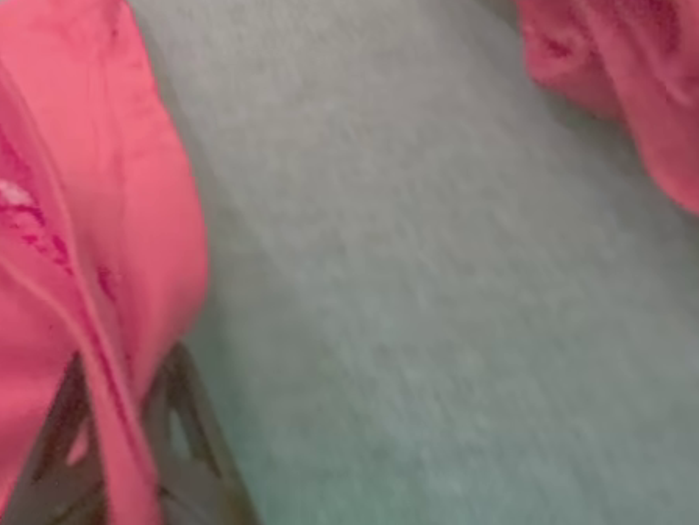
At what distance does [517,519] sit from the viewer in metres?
0.152

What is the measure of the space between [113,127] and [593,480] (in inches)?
5.00

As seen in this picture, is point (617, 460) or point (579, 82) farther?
point (579, 82)

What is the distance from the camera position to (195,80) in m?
0.218

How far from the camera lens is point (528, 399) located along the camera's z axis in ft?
0.541

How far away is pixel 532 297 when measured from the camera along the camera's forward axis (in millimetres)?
179

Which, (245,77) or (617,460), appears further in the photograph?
(245,77)

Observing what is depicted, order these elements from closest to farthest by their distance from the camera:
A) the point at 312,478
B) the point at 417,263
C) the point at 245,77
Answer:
the point at 312,478 → the point at 417,263 → the point at 245,77

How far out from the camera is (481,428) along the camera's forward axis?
161 millimetres

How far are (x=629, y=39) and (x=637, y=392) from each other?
6.8 centimetres

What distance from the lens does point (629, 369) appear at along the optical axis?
17.0 centimetres

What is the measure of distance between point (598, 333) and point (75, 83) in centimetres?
13.6

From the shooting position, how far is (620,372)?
17.0 centimetres

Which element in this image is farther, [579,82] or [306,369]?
[579,82]

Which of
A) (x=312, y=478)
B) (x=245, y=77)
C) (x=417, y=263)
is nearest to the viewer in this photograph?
(x=312, y=478)

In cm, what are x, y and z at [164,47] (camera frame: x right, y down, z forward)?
(-5.4, -6.5, 22.8)

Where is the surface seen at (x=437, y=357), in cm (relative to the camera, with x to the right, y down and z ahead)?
(1.7, 2.0, 16.9)

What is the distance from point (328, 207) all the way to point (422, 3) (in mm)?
80

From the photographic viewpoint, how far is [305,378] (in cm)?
16.4

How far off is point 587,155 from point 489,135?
0.022 meters

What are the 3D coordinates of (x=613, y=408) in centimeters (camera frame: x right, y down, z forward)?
(4.8, 2.8, 16.5)

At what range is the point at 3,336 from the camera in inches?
5.22

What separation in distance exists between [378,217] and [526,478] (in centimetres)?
6.6
